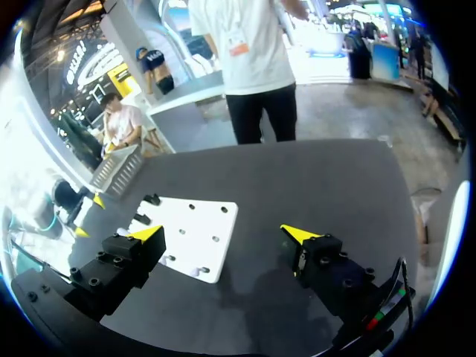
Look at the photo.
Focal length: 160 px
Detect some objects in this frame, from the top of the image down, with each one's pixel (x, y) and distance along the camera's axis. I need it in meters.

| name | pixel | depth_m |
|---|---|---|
| yellow sign | [126, 86] | 4.068 |
| gray plastic basket | [112, 177] | 0.460 |
| white board with holes | [198, 234] | 0.286 |

